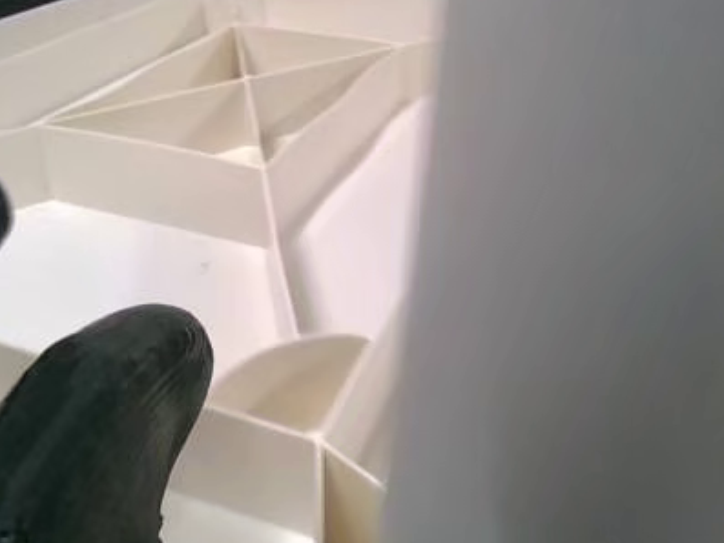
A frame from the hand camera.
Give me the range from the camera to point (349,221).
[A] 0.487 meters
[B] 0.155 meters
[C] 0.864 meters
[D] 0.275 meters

D

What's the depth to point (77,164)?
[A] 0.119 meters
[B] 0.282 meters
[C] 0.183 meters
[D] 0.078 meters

B

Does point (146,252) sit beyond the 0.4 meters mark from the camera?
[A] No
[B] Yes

A

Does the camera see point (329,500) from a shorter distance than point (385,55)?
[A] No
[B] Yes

B

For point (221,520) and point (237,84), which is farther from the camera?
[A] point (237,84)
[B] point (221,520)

A

